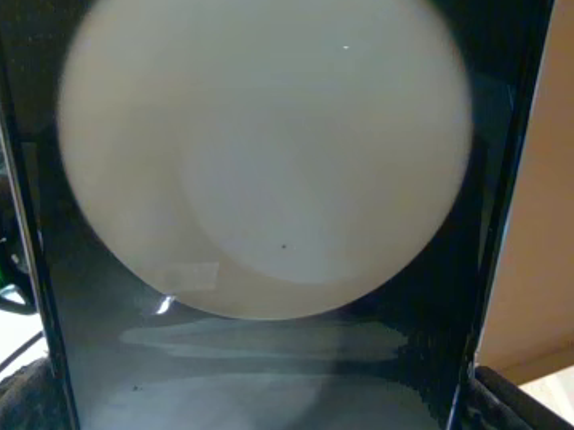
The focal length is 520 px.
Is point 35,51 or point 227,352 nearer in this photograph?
point 35,51

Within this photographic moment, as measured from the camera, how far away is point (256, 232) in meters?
0.077

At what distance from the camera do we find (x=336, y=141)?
0.235 feet

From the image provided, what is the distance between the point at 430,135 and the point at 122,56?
43 millimetres

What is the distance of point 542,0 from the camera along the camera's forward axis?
0.217 ft

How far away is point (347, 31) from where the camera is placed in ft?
0.216

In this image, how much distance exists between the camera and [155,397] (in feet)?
0.304

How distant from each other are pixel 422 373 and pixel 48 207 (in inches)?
2.65

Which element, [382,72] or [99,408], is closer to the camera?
[382,72]

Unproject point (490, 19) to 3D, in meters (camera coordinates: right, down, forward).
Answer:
(0.026, -0.025, 0.067)

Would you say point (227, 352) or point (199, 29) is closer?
point (199, 29)

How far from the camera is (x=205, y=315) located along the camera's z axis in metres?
0.084

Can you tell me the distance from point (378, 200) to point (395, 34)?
0.90 inches

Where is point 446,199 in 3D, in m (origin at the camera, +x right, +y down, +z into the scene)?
(0.023, -0.002, 0.076)

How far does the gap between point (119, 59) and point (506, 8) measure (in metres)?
0.050

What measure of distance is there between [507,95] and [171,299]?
0.190ft

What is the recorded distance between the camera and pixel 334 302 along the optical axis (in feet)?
0.271

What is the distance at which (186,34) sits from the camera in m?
0.066

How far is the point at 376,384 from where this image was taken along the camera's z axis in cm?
9.2

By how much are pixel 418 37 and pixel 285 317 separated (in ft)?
0.151

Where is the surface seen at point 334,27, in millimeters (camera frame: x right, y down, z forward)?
(6, -24, 66)
